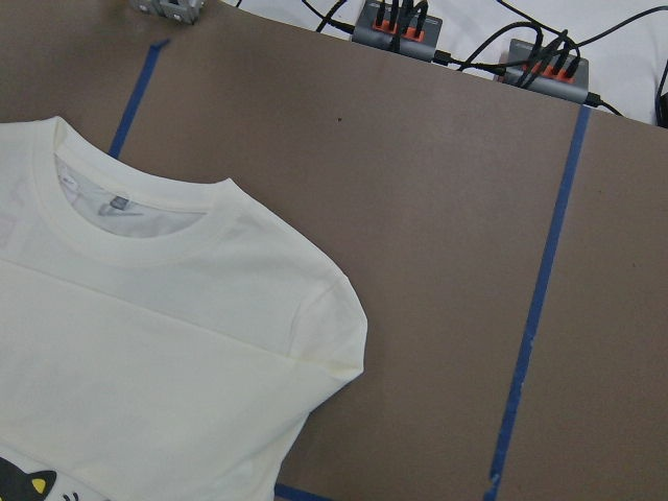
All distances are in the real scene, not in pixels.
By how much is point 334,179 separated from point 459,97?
141 mm

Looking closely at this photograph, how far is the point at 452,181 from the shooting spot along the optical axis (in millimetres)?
436

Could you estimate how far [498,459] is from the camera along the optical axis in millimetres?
397

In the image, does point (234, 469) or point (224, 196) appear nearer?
point (234, 469)

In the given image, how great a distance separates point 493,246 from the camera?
427 mm

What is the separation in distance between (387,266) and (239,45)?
250 millimetres

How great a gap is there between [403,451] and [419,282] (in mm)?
141

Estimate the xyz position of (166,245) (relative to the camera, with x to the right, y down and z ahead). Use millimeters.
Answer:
(-148, -3, 422)

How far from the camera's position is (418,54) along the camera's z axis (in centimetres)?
53.1

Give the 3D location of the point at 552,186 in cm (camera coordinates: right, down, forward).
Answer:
(19.7, -5.7, 43.7)

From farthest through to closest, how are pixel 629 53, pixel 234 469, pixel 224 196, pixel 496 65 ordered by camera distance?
pixel 629 53, pixel 496 65, pixel 224 196, pixel 234 469

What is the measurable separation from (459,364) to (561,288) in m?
0.112

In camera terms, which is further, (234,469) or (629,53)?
(629,53)

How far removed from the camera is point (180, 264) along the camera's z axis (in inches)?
16.52

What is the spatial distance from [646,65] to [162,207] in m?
0.563

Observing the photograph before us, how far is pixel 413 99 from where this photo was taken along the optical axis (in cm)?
44.8

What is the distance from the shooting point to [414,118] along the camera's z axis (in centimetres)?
44.5

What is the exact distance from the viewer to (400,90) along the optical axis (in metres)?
0.449

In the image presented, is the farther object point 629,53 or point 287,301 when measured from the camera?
point 629,53

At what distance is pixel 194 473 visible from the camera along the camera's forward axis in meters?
0.387

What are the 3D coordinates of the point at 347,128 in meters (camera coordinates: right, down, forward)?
(0.011, -0.110, 0.443)

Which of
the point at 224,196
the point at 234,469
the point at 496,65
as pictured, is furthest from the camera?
the point at 496,65

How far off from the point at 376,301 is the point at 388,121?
165mm
